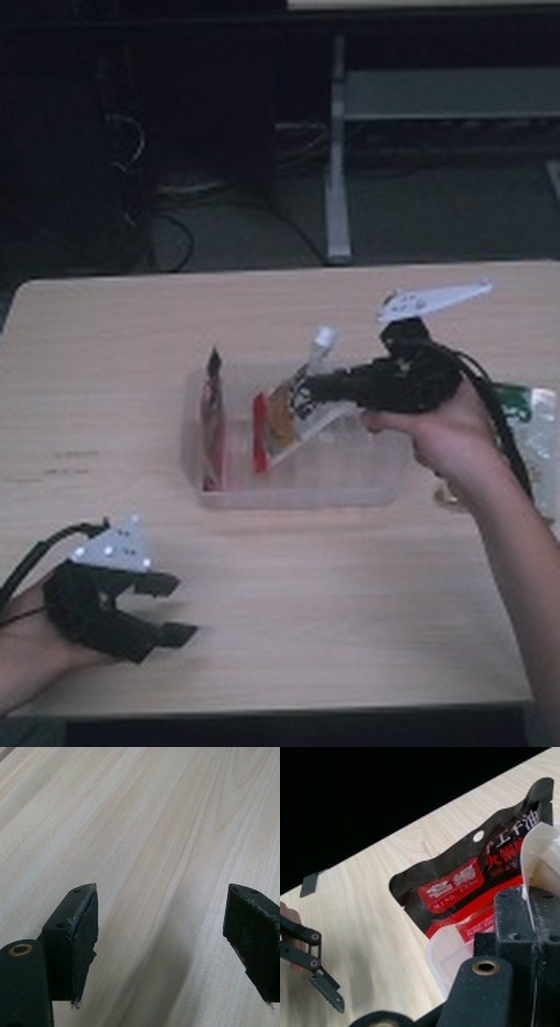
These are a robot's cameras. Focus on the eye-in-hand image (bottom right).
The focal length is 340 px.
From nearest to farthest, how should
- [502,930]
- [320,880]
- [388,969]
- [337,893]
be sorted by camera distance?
[502,930], [388,969], [337,893], [320,880]

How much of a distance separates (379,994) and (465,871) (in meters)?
0.172

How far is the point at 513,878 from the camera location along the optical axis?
226 millimetres

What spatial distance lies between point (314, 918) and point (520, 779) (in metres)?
0.348

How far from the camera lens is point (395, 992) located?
0.314m

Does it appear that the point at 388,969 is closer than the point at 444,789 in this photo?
Yes

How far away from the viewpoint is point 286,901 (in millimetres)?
511

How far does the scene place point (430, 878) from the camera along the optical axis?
0.196 meters

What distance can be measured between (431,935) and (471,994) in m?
0.169

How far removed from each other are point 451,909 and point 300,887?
35.4cm

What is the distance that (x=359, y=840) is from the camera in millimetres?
1131

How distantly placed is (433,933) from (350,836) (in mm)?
937

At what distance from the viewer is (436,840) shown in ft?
1.532

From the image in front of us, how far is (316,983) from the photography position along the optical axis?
300 millimetres

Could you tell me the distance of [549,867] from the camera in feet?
0.324

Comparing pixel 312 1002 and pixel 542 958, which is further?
pixel 312 1002

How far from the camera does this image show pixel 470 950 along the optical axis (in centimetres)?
23.4

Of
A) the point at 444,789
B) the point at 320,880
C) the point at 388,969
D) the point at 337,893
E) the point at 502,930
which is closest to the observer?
the point at 502,930

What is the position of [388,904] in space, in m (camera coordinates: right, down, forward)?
(-0.035, 0.021, 0.411)

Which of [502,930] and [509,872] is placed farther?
[509,872]

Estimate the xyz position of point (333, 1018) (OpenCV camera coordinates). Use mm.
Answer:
(-77, 121, 328)

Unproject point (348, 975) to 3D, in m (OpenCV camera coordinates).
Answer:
(-0.069, 0.089, 0.357)

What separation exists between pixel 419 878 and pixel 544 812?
0.094 m
